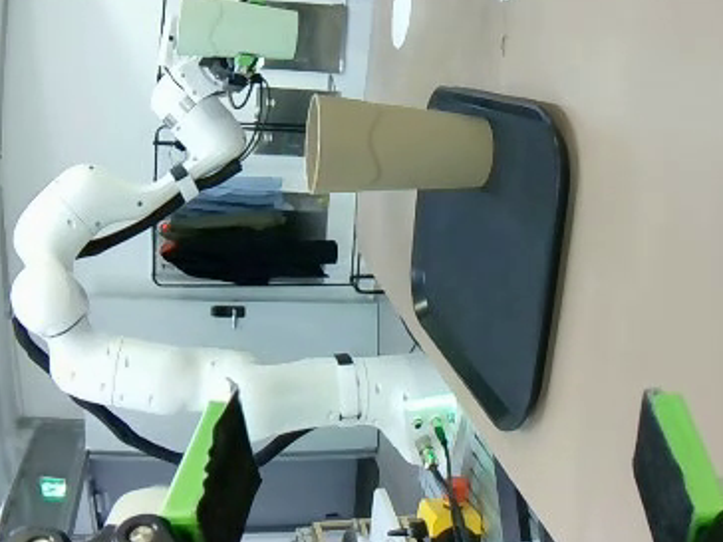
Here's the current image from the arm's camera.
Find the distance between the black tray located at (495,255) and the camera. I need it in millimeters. 609mm.
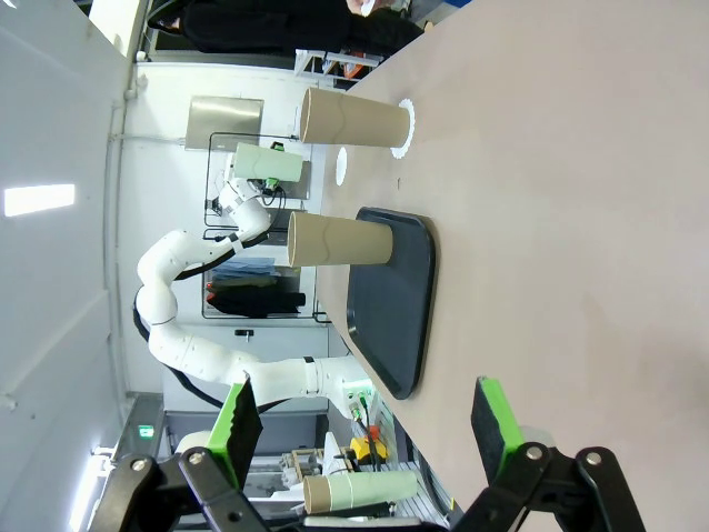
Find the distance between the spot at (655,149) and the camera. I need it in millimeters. 202mm.
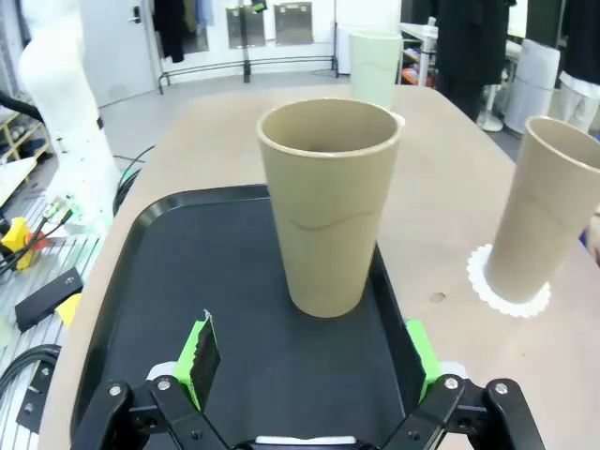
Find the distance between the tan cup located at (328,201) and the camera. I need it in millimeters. 181mm.
